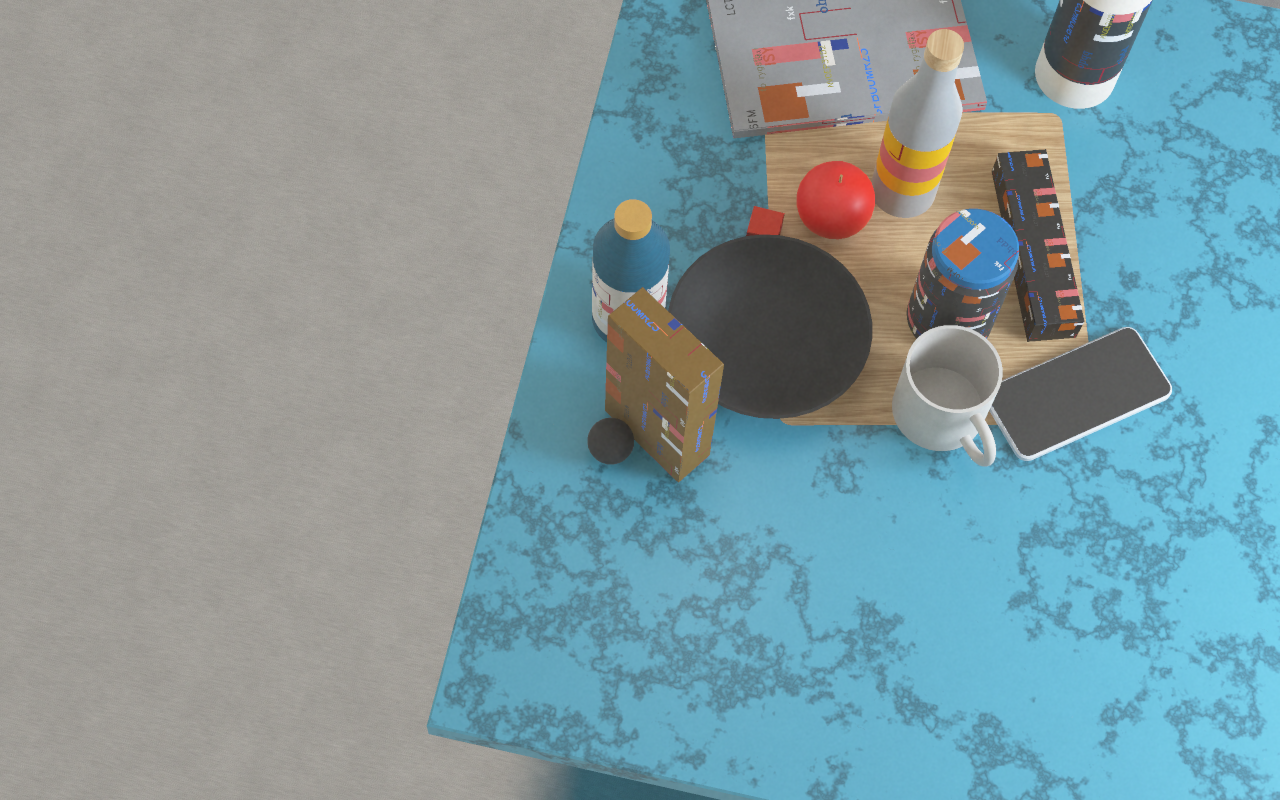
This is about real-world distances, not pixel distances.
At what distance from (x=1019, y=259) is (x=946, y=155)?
4.58 inches

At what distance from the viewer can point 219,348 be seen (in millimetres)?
2509

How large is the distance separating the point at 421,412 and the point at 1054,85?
38.06 inches

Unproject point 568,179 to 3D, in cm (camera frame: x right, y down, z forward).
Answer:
(-9.5, -29.1, 262.4)

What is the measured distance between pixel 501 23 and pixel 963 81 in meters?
1.02

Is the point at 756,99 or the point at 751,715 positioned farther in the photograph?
the point at 756,99

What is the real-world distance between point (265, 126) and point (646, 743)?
132.7 centimetres

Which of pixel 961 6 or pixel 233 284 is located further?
pixel 233 284

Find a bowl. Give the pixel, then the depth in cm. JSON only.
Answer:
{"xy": [776, 323], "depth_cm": 175.1}

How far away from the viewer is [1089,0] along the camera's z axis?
171.9 centimetres

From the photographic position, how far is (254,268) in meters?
2.56

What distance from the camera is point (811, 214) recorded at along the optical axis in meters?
1.75

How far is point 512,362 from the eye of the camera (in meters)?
2.51

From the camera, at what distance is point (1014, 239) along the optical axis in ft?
5.38

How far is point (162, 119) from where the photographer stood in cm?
264.4

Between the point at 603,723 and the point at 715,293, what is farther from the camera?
the point at 715,293

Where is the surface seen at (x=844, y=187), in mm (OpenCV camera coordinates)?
(179, -186, 1740)

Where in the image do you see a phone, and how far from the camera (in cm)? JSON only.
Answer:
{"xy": [1078, 393], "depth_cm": 172.7}

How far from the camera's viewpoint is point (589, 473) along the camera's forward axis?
169.2 centimetres
